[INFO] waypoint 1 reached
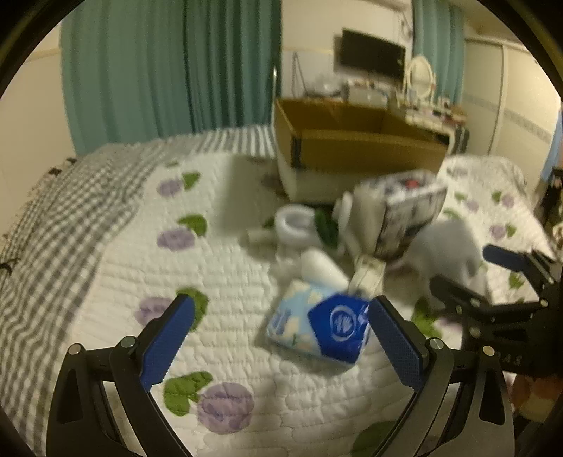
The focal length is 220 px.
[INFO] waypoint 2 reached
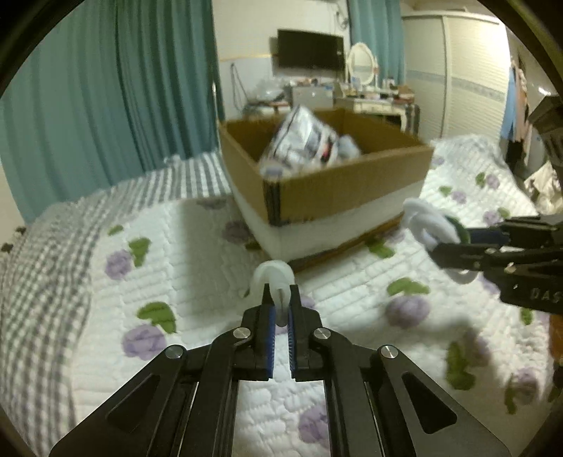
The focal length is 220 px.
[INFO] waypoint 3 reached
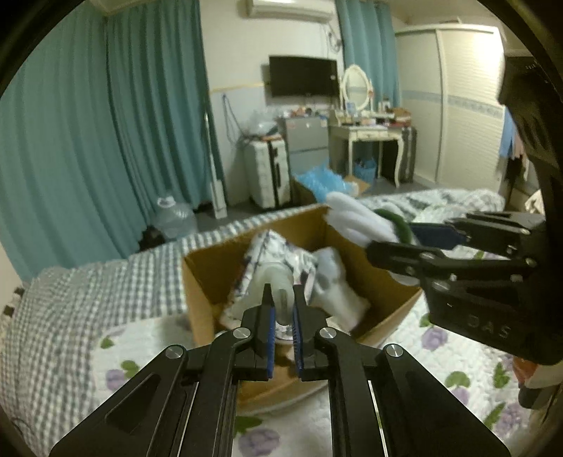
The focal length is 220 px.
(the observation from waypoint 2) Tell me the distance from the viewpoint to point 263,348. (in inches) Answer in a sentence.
I'd say 2.8 inches.
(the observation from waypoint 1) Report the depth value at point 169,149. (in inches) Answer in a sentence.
The camera is 17.3 inches from point 169,149.
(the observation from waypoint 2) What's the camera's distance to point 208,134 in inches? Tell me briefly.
Roughly 74.4 inches from the viewpoint.
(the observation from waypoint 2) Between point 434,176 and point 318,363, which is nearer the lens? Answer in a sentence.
That would be point 318,363.
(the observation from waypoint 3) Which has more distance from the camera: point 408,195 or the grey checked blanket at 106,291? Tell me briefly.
point 408,195
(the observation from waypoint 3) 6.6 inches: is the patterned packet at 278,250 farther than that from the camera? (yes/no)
Yes
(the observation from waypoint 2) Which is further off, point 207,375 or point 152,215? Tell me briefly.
Farther: point 152,215
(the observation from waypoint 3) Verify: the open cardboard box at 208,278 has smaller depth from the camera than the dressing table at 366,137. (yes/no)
Yes
